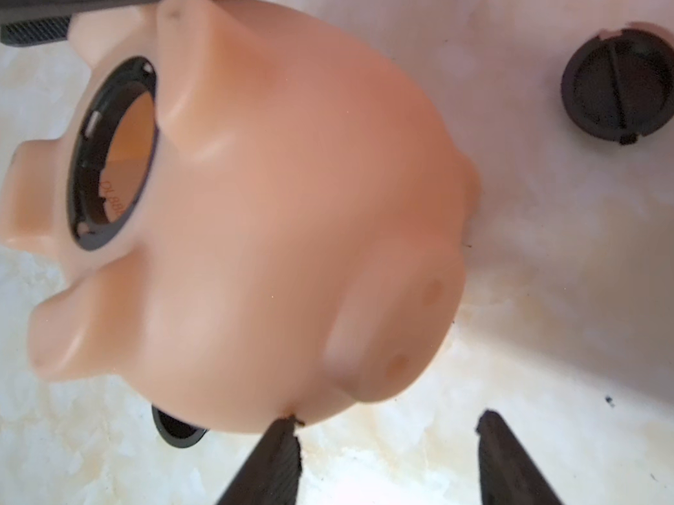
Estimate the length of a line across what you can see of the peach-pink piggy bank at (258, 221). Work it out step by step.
Actual span: about 12.4 cm
Edge pixels: (17, 148), (463, 284)
Span in pixels = sqrt((463 - 17)^2 + (284 - 148)^2) = 466 px
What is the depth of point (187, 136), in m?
0.076
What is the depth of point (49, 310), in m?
0.088
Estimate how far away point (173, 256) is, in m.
0.083
